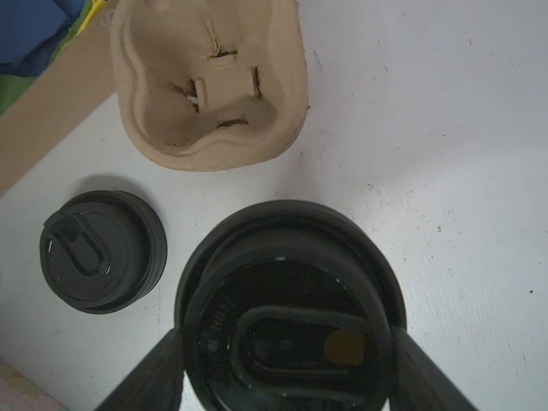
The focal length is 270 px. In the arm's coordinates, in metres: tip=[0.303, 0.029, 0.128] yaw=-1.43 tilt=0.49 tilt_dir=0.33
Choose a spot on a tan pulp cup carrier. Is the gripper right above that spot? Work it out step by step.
Tan pulp cup carrier: pixel (209, 55)
Where the gripper would land: (278, 344)
Offset right in the image ≈ -0.050 m
Offset up in the image ≈ 0.135 m
Image right, in the arm's axes = (cos(yaw), sin(yaw)) = (cos(-1.43), sin(-1.43)) = (0.140, -0.990)
Image up, in the arm's axes = (-sin(yaw), cos(yaw)) = (0.990, 0.140)
Move = offset right × image right + offset up × image up = -0.050 × (0.140, -0.990) + 0.135 × (0.990, 0.140) = (0.127, 0.068) m
Goal = tip + move = (0.303, 0.029) + (0.127, 0.068) = (0.430, 0.097) m
Length of the move = √(0.127² + 0.068²) = 0.144 m
Lined up (within 0.02 m)? 0.144 ≥ 0.02, so no
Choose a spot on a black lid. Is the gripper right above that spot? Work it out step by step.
Black lid: pixel (103, 251)
Where the gripper would land: (278, 344)
Offset right in the image ≈ -0.130 m
Offset up in the image ≈ 0.011 m
Image right, in the arm's axes = (cos(yaw), sin(yaw)) = (cos(-1.43), sin(-1.43)) = (0.140, -0.990)
Image up, in the arm's axes = (-sin(yaw), cos(yaw)) = (0.990, 0.140)
Move = offset right × image right + offset up × image up = -0.130 × (0.140, -0.990) + 0.011 × (0.990, 0.140) = (-0.007, 0.130) m
Goal = tip + move = (0.303, 0.029) + (-0.007, 0.130) = (0.296, 0.159) m
Length of the move = √((-0.007)² + 0.130²) = 0.130 m
Lined up (within 0.02 m)? 0.130 ≥ 0.02, so no
